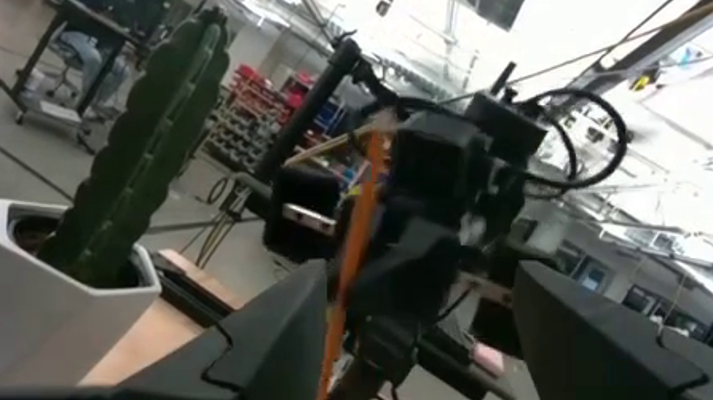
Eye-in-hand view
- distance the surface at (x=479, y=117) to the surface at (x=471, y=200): 71 millimetres
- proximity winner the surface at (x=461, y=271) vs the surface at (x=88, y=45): the surface at (x=461, y=271)
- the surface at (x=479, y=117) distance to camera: 369 millimetres
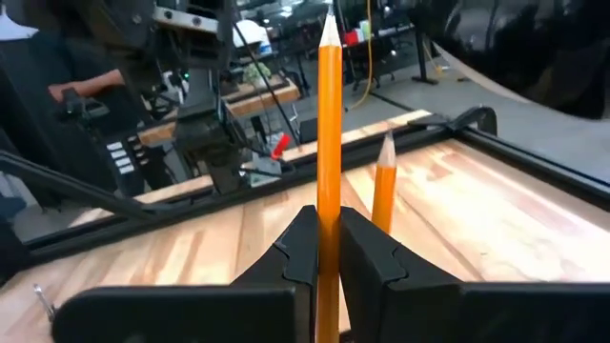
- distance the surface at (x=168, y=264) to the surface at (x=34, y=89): 3556 millimetres
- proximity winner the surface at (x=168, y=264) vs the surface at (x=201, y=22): the surface at (x=201, y=22)
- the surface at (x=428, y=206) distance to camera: 351 millimetres
